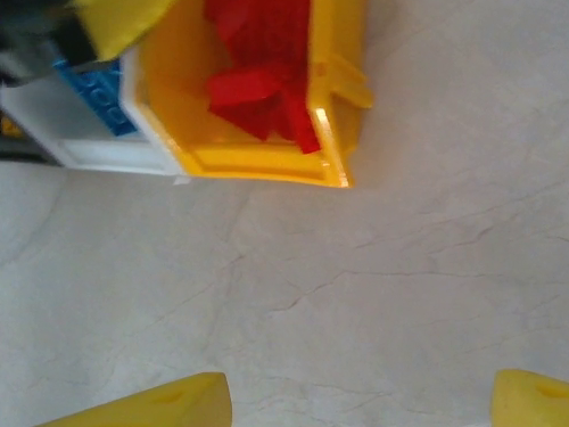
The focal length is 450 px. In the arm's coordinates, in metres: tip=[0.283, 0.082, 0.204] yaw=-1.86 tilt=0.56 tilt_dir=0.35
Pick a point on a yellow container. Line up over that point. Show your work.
Yellow container: pixel (329, 64)
Where the gripper would land: (466, 276)
Error right in the image ≈ -0.055 m
Error up in the image ≈ 0.111 m
Image right, in the arm's axes = (cos(yaw), sin(yaw)) = (cos(-1.86), sin(-1.86)) = (-0.285, -0.958)
Image up, in the arm's axes = (-sin(yaw), cos(yaw)) = (0.958, -0.285)
Move = error right × image right + error up × image up = -0.055 × (-0.285, -0.958) + 0.111 × (0.958, -0.285) = (0.122, 0.021) m
Goal = tip + move = (0.283, 0.082) + (0.122, 0.021) = (0.405, 0.103) m
Distance to move = √(0.122² + 0.021²) = 0.124 m
Lined up to begin with (within 0.02 m)? 0.124 ≥ 0.02, so no
